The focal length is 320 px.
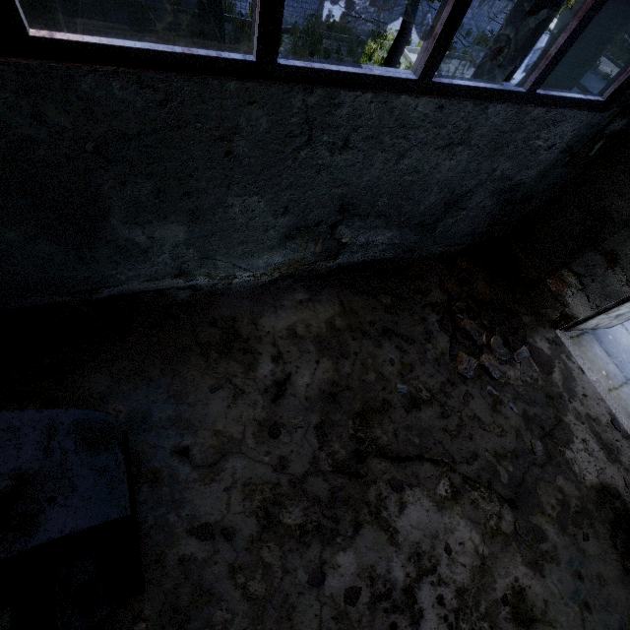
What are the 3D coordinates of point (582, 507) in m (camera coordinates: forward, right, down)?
(4.05, 3.43, 2.47)

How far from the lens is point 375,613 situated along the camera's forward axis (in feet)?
9.84

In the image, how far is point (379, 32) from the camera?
9602 mm

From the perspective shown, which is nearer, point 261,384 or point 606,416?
point 261,384

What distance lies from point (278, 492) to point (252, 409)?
0.89m

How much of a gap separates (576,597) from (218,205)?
566 centimetres

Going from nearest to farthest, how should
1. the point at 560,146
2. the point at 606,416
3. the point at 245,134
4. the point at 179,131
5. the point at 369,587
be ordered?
the point at 179,131
the point at 245,134
the point at 369,587
the point at 560,146
the point at 606,416

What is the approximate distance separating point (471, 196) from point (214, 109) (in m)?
3.43

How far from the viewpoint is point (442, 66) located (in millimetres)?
10328

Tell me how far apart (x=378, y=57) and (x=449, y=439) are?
35.1 ft

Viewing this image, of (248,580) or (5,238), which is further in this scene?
(248,580)

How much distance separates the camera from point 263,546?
3027mm

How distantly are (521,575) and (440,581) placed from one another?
101 cm

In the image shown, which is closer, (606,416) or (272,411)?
(272,411)

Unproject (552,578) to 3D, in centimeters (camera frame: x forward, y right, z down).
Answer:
(355, 268, 297)

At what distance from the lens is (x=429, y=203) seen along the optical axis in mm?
3996

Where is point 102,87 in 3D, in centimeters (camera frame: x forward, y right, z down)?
(183, -123, -132)

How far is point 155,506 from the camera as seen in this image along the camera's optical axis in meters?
2.97

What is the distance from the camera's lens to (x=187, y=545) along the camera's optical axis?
9.48 feet

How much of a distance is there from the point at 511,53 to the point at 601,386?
5.37m

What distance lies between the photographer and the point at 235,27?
7.71m

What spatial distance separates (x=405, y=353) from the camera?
4488 millimetres

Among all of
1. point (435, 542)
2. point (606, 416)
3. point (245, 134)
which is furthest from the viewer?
point (606, 416)
